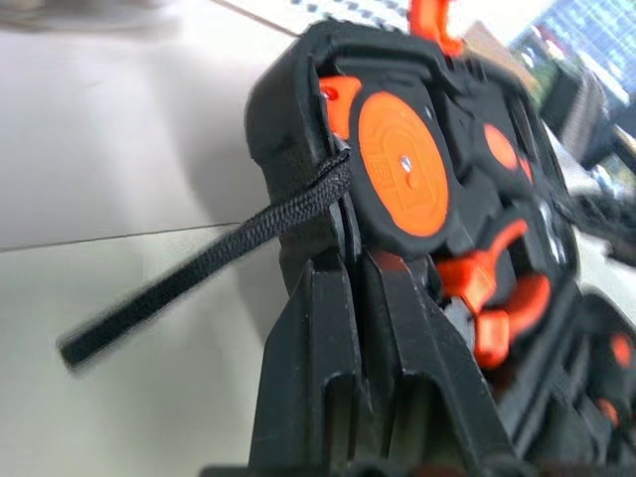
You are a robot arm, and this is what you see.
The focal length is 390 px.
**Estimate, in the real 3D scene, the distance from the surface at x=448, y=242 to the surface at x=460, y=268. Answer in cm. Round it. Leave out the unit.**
1

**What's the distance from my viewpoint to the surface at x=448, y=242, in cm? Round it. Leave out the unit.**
14

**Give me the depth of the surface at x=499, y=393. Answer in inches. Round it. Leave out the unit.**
5

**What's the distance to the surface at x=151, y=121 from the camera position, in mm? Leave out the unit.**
171

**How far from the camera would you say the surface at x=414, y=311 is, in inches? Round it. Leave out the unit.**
3

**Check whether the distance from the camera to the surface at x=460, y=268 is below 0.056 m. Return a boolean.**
false

